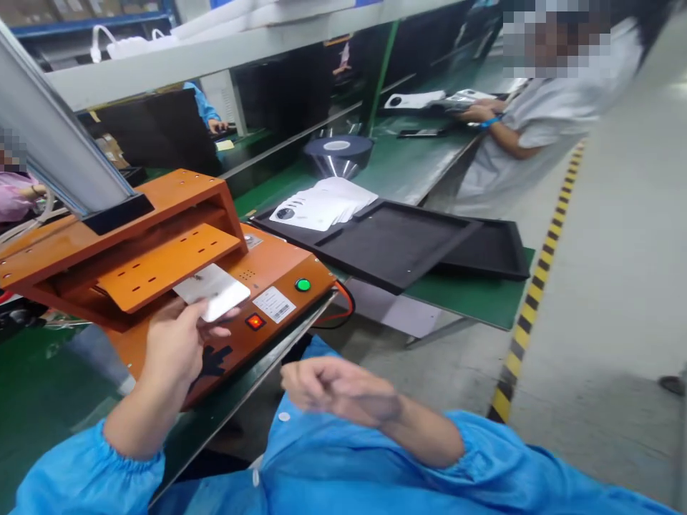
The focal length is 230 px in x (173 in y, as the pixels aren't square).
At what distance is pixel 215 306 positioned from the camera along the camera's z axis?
0.247m

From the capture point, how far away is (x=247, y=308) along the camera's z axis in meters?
0.333

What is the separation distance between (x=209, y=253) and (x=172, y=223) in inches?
3.90

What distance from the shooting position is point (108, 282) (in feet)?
0.576

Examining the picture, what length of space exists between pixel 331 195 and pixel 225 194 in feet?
1.502

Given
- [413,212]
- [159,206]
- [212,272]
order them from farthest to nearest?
[413,212], [212,272], [159,206]

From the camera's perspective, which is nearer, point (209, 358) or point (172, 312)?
point (172, 312)

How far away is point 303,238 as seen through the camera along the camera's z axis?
56.7cm

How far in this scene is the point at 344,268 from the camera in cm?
53.1

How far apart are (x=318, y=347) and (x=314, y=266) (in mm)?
344

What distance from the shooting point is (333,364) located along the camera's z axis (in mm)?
275

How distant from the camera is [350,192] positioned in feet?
2.358

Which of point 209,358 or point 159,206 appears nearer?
point 159,206

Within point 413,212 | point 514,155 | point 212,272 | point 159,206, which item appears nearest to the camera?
point 159,206

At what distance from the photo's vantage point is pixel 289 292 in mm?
392

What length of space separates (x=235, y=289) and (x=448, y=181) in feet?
4.248

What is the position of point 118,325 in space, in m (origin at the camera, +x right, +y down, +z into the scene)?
(-0.329, 0.144, 0.251)

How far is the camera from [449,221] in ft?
2.248

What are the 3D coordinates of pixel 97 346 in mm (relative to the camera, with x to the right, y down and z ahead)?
(-453, 236, 298)

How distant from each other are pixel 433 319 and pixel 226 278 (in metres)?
1.161

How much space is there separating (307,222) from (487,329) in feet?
3.889

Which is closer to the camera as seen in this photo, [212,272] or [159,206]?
[159,206]

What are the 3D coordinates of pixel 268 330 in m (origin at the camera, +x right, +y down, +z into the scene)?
(-0.114, 0.158, 0.358)
